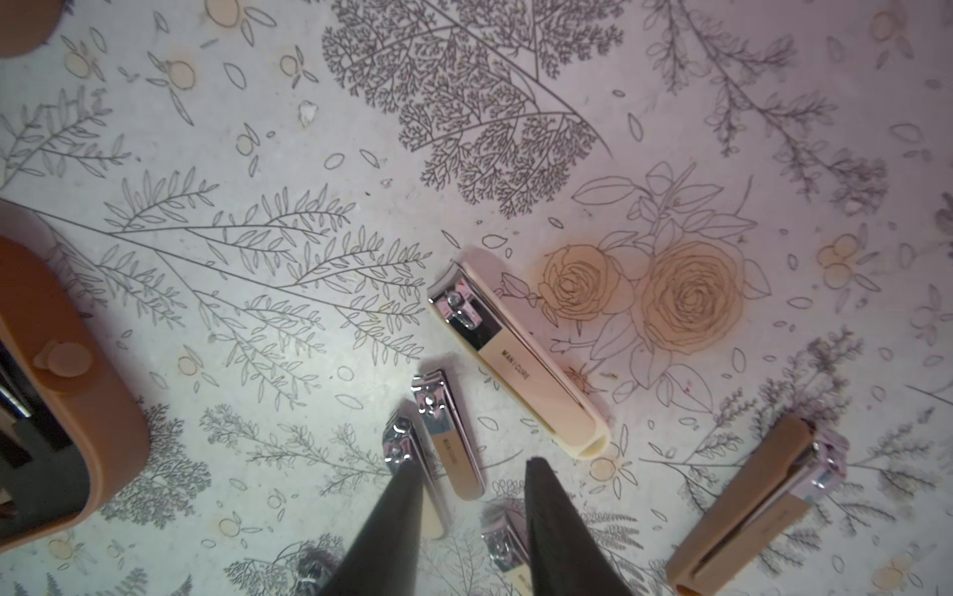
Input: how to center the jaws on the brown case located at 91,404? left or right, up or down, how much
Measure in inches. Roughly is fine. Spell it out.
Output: left by five inches, then up by zero inches
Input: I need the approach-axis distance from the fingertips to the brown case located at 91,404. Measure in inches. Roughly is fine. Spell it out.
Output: one inch
